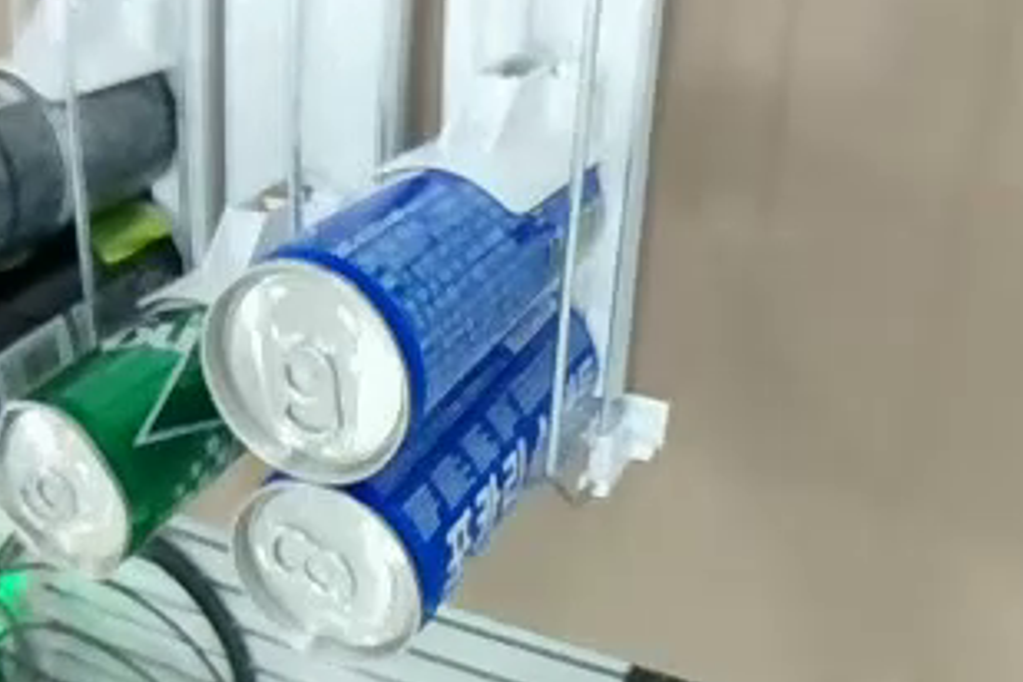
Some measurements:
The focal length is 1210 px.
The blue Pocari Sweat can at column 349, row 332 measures 0.046 meters across.
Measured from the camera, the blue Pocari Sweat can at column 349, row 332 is 0.244 meters away.
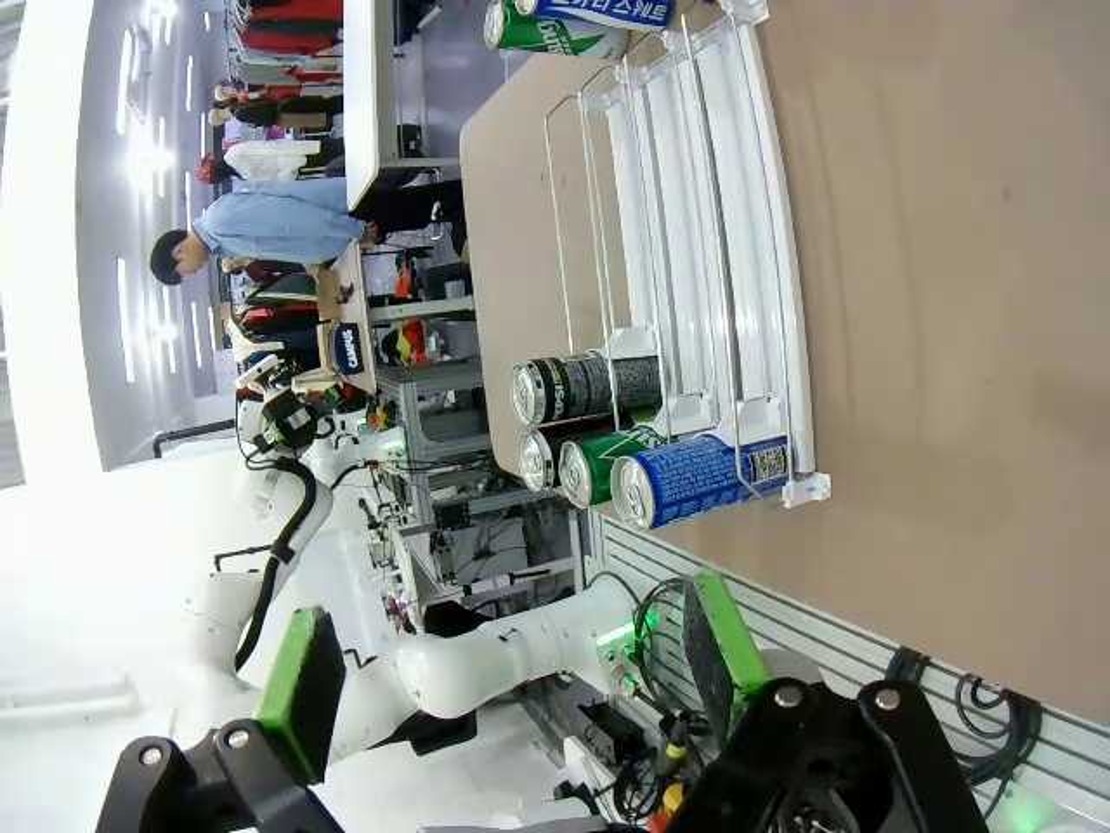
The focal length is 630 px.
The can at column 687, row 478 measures 0.047 meters across.
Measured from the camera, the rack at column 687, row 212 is 0.511 meters away.
